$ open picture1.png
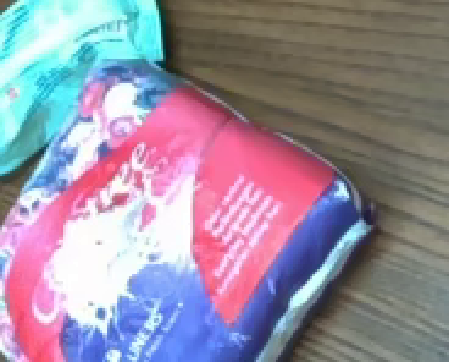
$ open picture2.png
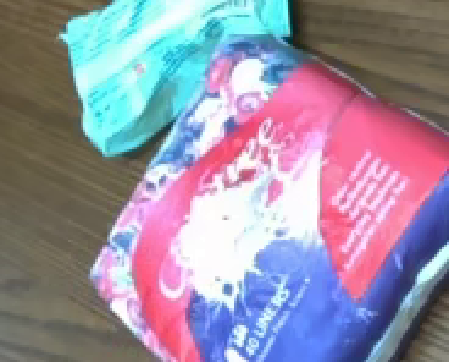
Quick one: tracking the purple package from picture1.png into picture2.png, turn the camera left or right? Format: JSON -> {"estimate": "right"}
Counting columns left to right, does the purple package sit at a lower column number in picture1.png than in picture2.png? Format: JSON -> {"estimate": "yes"}
